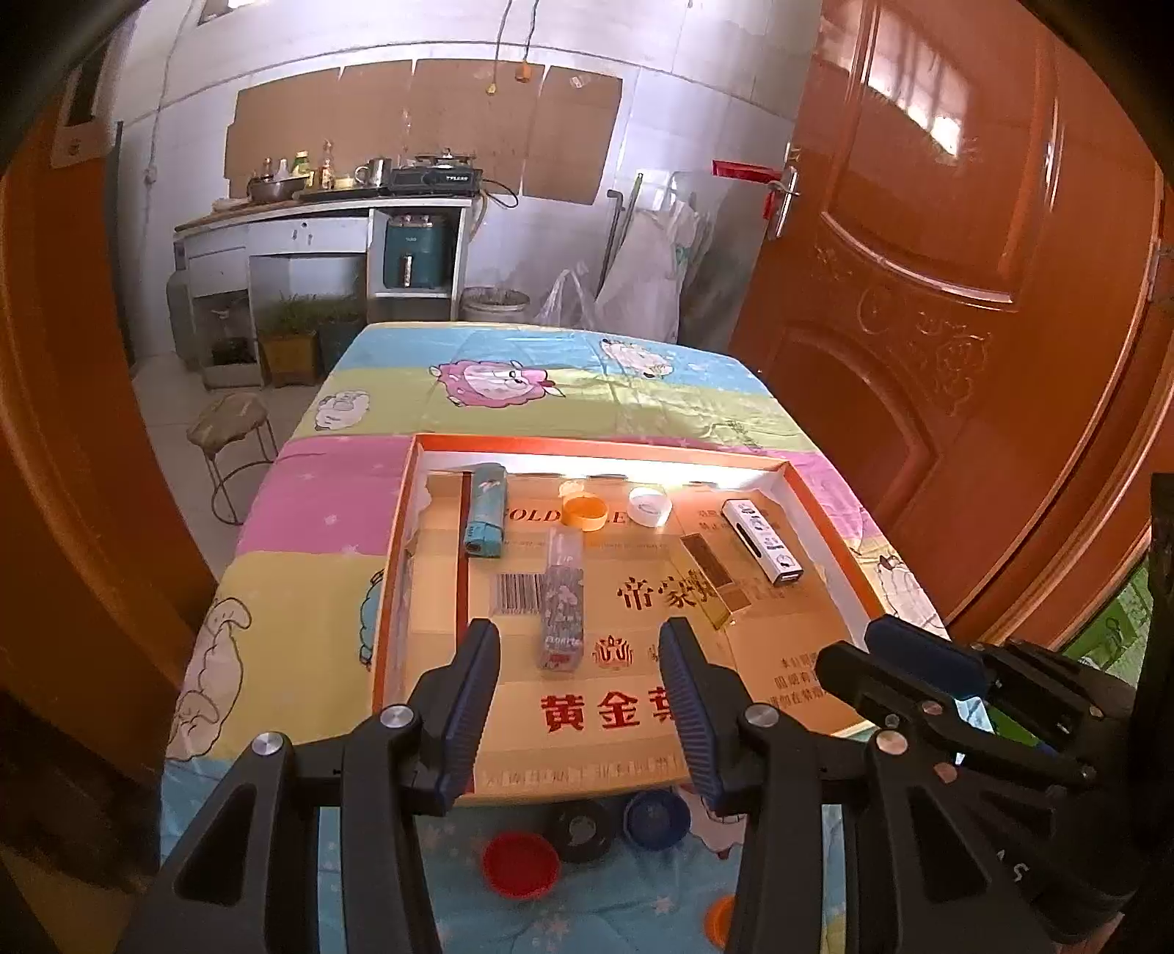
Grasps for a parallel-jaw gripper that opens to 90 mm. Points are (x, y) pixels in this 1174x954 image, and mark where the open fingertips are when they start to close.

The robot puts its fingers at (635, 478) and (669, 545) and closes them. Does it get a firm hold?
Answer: No

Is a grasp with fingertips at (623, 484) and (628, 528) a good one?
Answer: No

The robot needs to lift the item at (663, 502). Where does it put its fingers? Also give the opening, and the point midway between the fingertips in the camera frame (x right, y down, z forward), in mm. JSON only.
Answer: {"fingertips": [[613, 495], [682, 522]], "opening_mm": 52, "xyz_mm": [45, -3, 314]}

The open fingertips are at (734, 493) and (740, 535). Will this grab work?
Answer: No

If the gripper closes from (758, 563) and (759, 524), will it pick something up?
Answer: No

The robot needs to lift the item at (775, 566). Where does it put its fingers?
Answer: [[718, 538], [795, 546]]

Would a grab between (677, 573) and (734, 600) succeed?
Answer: No

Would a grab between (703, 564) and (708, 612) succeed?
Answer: No

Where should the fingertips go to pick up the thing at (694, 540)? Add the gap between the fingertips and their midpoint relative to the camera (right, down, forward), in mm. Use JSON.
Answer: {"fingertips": [[657, 557], [754, 616]], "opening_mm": 71, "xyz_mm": [75, 45, 264]}

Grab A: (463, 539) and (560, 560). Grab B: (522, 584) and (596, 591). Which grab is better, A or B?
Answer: B

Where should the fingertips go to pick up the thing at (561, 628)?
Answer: [[522, 596], [597, 603]]

